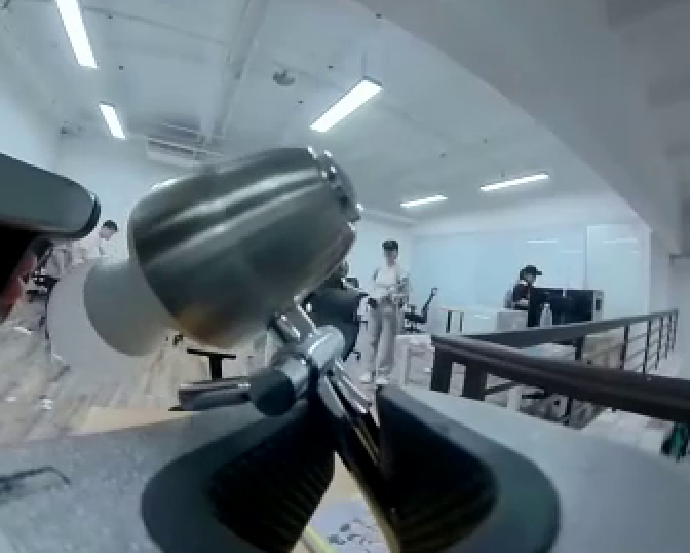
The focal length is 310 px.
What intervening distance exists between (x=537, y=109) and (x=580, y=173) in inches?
164.66

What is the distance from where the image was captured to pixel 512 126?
396.8 centimetres

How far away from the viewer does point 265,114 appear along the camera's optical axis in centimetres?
433.8

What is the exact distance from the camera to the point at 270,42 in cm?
277.1

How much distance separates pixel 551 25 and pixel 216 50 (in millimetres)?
3209

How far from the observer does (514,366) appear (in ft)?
2.542

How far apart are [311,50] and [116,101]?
3.341 m

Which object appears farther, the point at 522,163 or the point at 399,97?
the point at 522,163

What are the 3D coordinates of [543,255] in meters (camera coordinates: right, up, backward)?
(3.414, 0.279, -4.790)

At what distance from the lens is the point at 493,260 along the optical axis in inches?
217.53

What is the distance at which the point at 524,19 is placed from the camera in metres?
1.057

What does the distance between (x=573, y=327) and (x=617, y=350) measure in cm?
135.2

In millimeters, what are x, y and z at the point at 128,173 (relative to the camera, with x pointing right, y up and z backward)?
(-3698, 1630, -4497)

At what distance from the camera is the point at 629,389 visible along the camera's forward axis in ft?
1.732

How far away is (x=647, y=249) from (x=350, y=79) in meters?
4.848

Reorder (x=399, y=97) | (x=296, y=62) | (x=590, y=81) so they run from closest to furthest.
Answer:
(x=590, y=81) < (x=296, y=62) < (x=399, y=97)

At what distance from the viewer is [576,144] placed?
64.82 inches

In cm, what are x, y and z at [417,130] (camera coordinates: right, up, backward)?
(116.9, 232.4, -453.6)

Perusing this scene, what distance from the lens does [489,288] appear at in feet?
18.201

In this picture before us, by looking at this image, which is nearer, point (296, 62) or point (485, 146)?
point (296, 62)

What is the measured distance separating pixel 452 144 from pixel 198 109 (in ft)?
13.855

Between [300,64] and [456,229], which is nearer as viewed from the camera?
[300,64]

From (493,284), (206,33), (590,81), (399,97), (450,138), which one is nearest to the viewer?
(590,81)
